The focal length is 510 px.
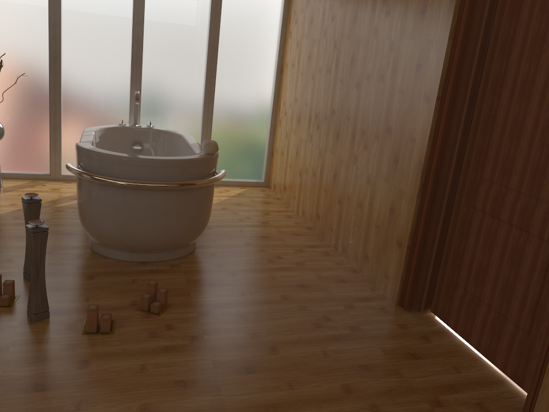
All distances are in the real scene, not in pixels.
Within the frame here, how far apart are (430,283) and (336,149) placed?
1317 mm

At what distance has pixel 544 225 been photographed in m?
2.16

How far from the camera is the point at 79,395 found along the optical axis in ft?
6.29

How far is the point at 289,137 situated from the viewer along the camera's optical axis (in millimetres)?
4736

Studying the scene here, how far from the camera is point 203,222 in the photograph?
3.21 m

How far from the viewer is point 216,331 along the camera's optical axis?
2467 millimetres

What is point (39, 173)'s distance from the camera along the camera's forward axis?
4633 millimetres

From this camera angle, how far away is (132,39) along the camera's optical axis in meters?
4.49

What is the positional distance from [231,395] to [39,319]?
3.35 ft

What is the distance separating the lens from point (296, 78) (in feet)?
15.1

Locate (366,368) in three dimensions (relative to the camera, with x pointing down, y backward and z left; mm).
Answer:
(739, -2314, -418)

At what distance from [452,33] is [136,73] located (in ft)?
9.78

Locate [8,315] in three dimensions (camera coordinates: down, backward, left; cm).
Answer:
(52, -239, 126)

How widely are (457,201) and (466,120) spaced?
426mm

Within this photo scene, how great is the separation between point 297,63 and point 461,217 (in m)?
2.45

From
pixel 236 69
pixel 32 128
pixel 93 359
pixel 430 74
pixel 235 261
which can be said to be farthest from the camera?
pixel 236 69

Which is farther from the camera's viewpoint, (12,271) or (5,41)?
(5,41)

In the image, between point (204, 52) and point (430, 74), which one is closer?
point (430, 74)

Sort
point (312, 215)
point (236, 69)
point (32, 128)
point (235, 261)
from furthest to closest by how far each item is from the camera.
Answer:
point (236, 69)
point (32, 128)
point (312, 215)
point (235, 261)

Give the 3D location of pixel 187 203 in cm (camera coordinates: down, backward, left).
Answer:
(-2, -301, 52)

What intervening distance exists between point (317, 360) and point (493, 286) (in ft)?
3.02

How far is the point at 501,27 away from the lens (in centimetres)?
242

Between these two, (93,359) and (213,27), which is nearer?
(93,359)
